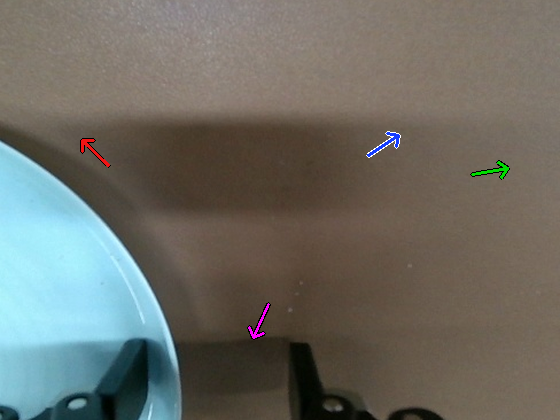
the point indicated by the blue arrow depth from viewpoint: 14.4 centimeters
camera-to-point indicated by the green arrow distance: 15.0 centimeters
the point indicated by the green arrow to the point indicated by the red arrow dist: 13.7 centimeters
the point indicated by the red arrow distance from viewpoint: 13.4 centimeters
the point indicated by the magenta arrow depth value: 15.7 centimeters
